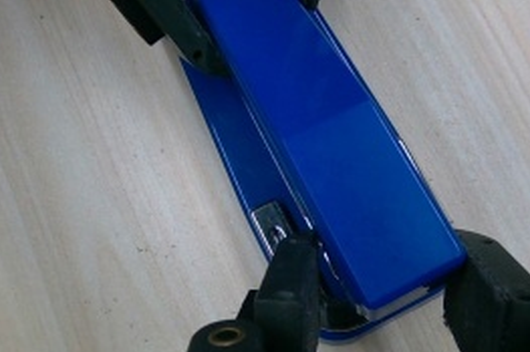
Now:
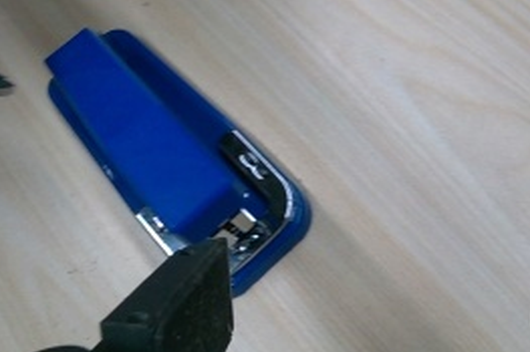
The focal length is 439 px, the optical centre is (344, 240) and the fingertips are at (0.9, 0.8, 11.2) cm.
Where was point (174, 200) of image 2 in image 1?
[374, 263]
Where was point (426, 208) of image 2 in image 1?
out of view
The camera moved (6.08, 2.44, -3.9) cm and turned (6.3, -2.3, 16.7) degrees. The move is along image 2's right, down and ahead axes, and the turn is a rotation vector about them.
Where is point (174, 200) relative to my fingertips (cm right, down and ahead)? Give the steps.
Match in image 1: (374, 263)
Lens distortion: small
Corrected for the turn = (374, 263) rotated by (-6.3, 2.3, -16.7) degrees = (404, 299)
Parallax in x = 404 - 174 = 230 px
Pixels from centre = 404 - 344 = 60 px
Depth = (focal length * move right - pixels from centre * move ahead) / parallax = (439 * 6.08 - 60 * (-3.9)) / 230 = (2669.12 - (-234)) / 230 = 2903.12 / 230 = 12.6 cm
Right of the camera = (x - centre x) * depth / focal length = (174 - 344) * 12.6 / 439 = -4.9 cm
Down from the camera = (y - centre y) * depth / focal length = (200 - 240) * 12.6 / 439 = -1.1 cm
From the fingertips = (right, down, depth) - fingertips = (-4.9, -1.1, 12.6) - (0.9, 0.8, 11.2) = (-5.8, -1.9, 1.4) cm
Between the fingers? no
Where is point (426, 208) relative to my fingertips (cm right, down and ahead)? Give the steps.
Match in image 1: out of view, so can't triangulate
Depth by eye ≈ 18.1 cm
Right of the camera = (x - centre x) * depth / focal length = (426 - 344) * 18.1 / 439 = 3.4 cm
Down from the camera = (y - centre y) * depth / focal length = (208 - 240) * 18.1 / 439 = -1.3 cm
From the fingertips = (right, down, depth) - fingertips = (3.4, -1.3, 18.1) - (0.9, 0.8, 11.2) = (2.5, -2.1, 6.9) cm
Between the fingers? no
